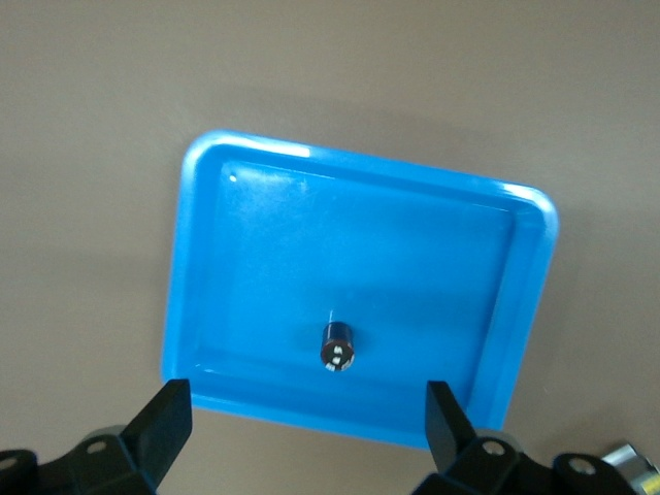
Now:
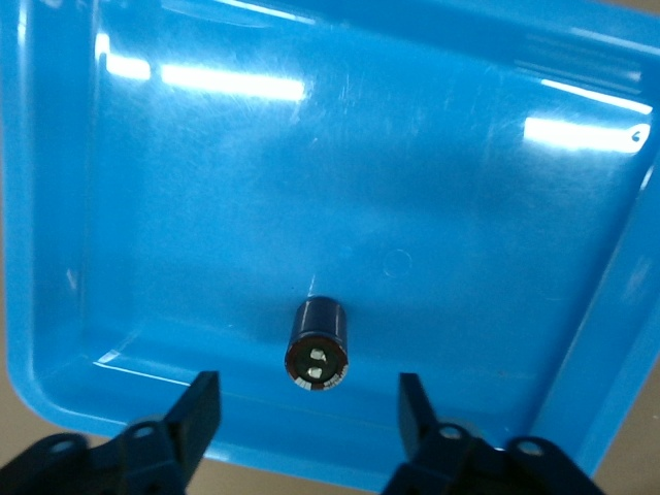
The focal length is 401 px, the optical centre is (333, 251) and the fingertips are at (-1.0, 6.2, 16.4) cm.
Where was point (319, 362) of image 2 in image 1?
[339, 354]
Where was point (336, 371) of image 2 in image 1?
[348, 359]
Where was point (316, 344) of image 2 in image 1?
[336, 344]
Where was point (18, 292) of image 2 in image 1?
[172, 324]
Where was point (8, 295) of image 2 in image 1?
[167, 326]
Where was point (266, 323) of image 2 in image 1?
[305, 338]
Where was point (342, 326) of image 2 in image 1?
[350, 335]
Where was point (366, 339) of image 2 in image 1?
[364, 345]
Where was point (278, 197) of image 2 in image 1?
[311, 267]
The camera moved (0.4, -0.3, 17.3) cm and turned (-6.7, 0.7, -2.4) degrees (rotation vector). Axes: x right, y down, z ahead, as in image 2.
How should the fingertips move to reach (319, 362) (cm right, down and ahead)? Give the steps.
Same point in image 1: (339, 354)
Lens distortion: small
Corrected for the turn = (339, 354) rotated by (6.7, -0.7, 2.4) degrees = (331, 305)
Disparity in y = 305 - 362 = -57 px
Pixels from centre = 305 - 251 = 54 px
Depth = (focal length * move down - pixels from centre * move ahead) / disparity = (401 * (-0.3) - 54 * 17.3) / (-57) = (-120.3 - 934.2) / (-57) = -1054.5 / (-57) = 18.5 cm
Right of the camera = (x - centre x) * depth / focal length = (319 - 333) * 18.5 / 401 = -0.6 cm
Down from the camera = (y - centre y) * depth / focal length = (362 - 251) * 18.5 / 401 = 5.1 cm
From the fingertips = (right, down, depth) - fingertips = (-0.6, 5.1, 18.5) - (-1.0, 6.2, 16.4) = (0.4, -1.1, 2.1) cm
If I closed now, would that point be between the fingertips? no
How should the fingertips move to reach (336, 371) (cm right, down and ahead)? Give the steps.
Same point in image 1: (348, 359)
Lens distortion: small
Corrected for the turn = (348, 359) rotated by (6.7, -0.7, 2.4) degrees = (339, 310)
Disparity in y = 310 - 371 = -61 px
Pixels from centre = 310 - 251 = 59 px
Depth = (focal length * move down - pixels from centre * move ahead) / disparity = (401 * (-0.3) - 59 * 17.3) / (-61) = (-120.3 - 1020.7) / (-61) = -1141 / (-61) = 18.7 cm
Right of the camera = (x - centre x) * depth / focal length = (336 - 333) * 18.7 / 401 = 0.1 cm
Down from the camera = (y - centre y) * depth / focal length = (371 - 251) * 18.7 / 401 = 5.6 cm
From the fingertips = (right, down, depth) - fingertips = (0.1, 5.6, 18.7) - (-1.0, 6.2, 16.4) = (1.1, -0.6, 2.3) cm
If I closed now, would that point be between the fingertips? no
